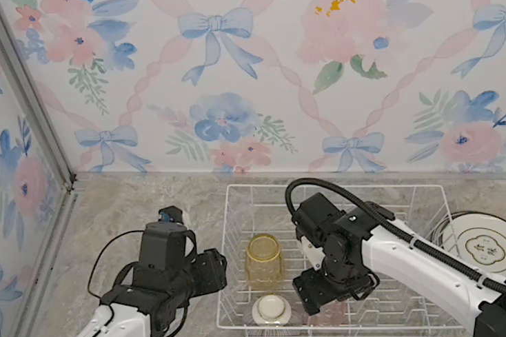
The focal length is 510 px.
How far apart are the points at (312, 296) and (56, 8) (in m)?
0.70
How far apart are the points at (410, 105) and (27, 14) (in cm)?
77.5
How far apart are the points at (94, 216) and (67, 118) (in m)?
0.22
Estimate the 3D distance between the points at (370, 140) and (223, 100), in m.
0.35
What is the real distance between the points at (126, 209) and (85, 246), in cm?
12.3
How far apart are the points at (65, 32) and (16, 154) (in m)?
0.27
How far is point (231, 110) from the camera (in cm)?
113.1
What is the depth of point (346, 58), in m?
1.03
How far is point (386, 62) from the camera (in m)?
1.03
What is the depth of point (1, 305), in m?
0.99
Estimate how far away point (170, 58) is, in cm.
103.3
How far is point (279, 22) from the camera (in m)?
0.98
